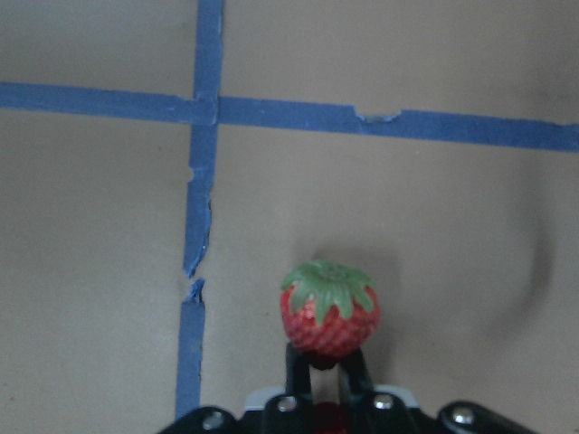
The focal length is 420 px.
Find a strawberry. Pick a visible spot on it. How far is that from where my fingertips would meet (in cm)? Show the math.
Where the fingertips would meet: pixel (322, 369), depth ≈ 16.0 cm
Strawberry: pixel (330, 311), depth ≈ 12.7 cm
Ahead = object depth - fingertip depth = 12.7 - 16.0 = -3.3 cm
Right of the fingertips ≈ 0.0 cm
Down from the fingertips ≈ -3.0 cm
Straight-line distance = √(ahead² + right² + down²) = √((-3.3)² + 0.0² + (-3.0)²) = 4.5 cm
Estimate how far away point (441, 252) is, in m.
0.153
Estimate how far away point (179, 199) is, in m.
0.158
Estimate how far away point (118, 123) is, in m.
0.157
